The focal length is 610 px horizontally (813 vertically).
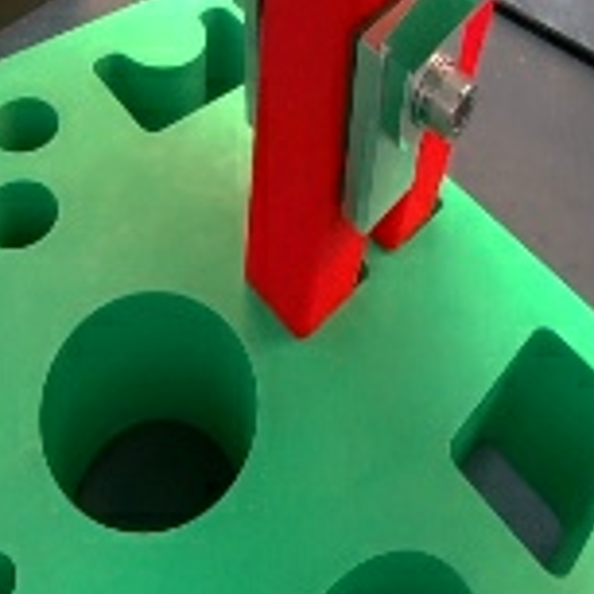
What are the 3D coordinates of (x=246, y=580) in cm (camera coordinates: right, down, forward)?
(-1.1, 4.6, 13.2)

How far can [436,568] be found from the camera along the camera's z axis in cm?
14.2

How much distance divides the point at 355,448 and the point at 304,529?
2.1 centimetres

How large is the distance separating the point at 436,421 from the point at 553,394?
2.04 inches

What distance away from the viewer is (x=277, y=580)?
0.133 meters

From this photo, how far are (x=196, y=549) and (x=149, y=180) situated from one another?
0.091 m

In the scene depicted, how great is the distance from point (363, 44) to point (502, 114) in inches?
9.17

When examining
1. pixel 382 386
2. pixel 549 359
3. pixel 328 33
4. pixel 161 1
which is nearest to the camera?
pixel 328 33

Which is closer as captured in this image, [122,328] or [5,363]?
[5,363]

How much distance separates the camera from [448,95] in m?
0.113

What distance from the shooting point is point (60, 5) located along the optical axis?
0.319 metres

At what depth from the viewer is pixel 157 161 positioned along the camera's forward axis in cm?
19.3

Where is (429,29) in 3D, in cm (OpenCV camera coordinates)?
(2.4, -3.6, 10.9)

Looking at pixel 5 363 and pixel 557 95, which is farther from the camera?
pixel 557 95

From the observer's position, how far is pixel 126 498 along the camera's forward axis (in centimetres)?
18.8

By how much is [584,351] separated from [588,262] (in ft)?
0.349

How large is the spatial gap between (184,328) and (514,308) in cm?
9.8

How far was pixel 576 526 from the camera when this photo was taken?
18.3cm

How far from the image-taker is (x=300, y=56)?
0.121 m

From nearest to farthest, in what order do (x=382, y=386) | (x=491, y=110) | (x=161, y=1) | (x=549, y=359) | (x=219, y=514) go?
(x=219, y=514), (x=382, y=386), (x=549, y=359), (x=161, y=1), (x=491, y=110)

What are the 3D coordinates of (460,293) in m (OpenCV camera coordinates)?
(0.049, -0.001, 0.183)

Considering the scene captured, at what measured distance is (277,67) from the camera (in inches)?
4.96

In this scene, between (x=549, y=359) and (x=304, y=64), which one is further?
(x=549, y=359)
